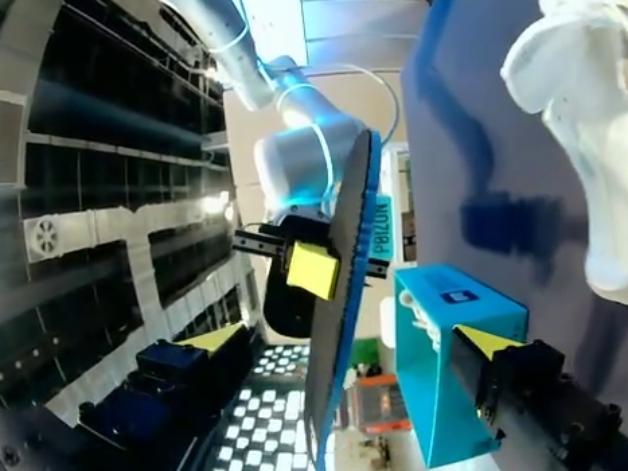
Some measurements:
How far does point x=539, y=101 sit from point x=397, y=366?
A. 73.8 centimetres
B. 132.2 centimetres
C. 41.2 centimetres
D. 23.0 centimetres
A
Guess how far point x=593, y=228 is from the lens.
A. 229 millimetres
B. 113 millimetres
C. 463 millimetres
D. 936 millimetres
B
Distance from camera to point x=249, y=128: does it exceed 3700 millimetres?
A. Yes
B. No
B
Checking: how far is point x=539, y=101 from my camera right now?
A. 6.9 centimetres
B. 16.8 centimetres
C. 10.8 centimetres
C
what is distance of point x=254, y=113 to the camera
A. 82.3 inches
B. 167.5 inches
A
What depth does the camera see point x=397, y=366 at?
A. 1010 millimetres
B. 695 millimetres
B
